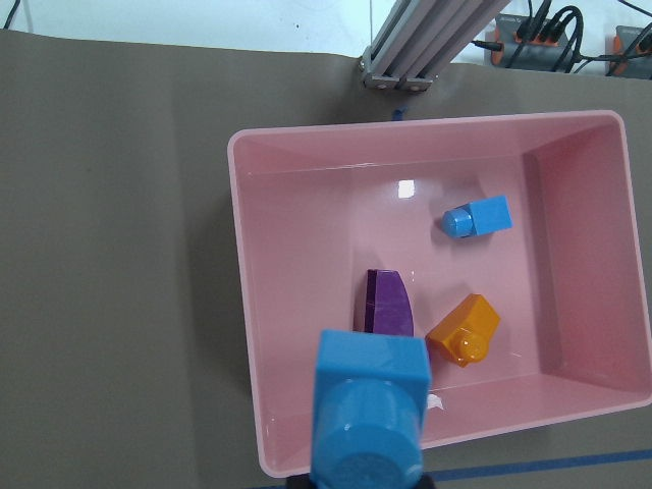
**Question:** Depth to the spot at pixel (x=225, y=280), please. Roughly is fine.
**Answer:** 42 centimeters.

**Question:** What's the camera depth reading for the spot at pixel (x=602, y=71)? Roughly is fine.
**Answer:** 63 centimeters.

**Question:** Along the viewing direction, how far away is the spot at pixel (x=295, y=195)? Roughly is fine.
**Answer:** 44 centimeters.

